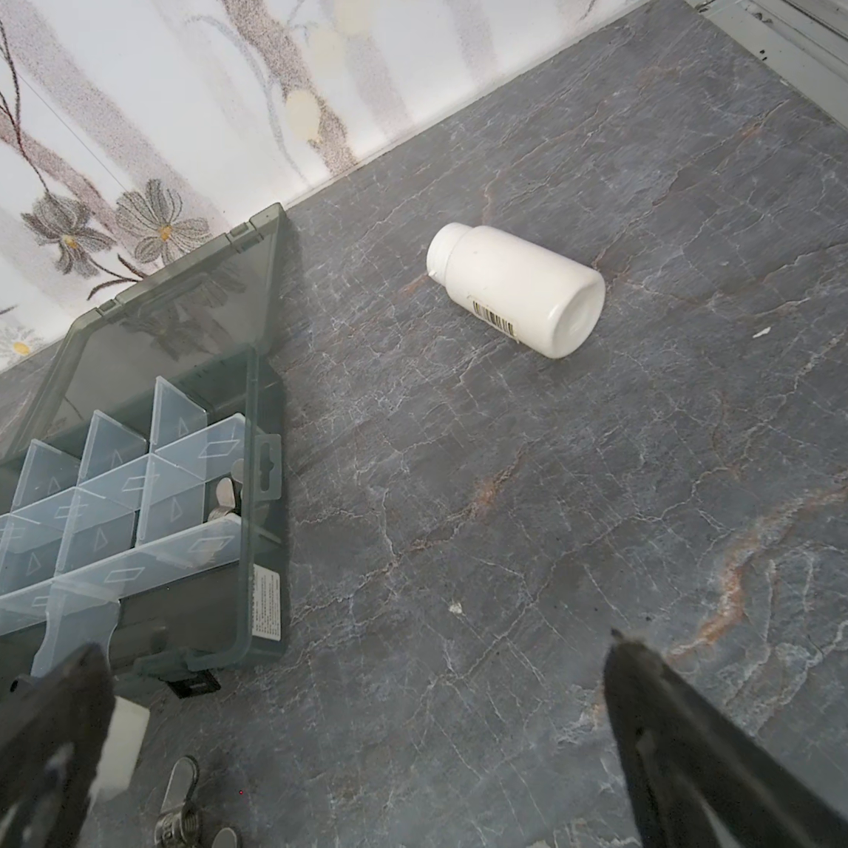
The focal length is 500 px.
The overall length of the white bottle located at (513, 282) works out to 11.0 cm.
The 3D distance between the sticker located at (267, 581) and the white bottle located at (513, 282) comes to 21.1 cm.
